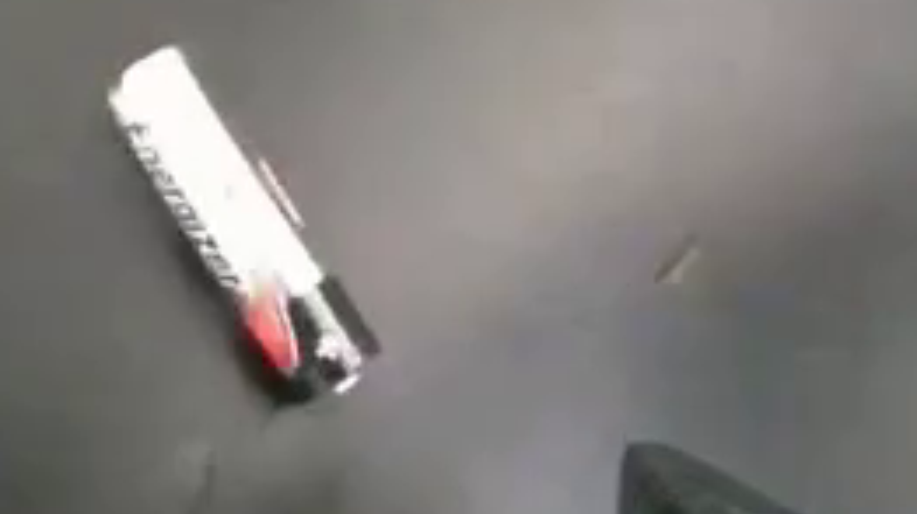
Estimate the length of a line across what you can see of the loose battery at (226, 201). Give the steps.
Physical span ~ 5.5 cm
Opposite edges: (140, 61), (342, 389)
Span in pixels = sqrt((342 - 140)**2 + (389 - 61)**2) = 385 px
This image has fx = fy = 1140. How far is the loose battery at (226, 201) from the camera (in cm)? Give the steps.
Depth = focal length * physical span / span in pixels = 1140 * 5.5 / 385 = 16.3 cm
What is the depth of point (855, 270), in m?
0.193
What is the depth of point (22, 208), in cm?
16.3
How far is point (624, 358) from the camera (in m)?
0.181
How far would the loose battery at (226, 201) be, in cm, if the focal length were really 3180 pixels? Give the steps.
Depth = focal length * physical span / span in pixels = 3180 * 5.5 / 385 = 45.4 cm
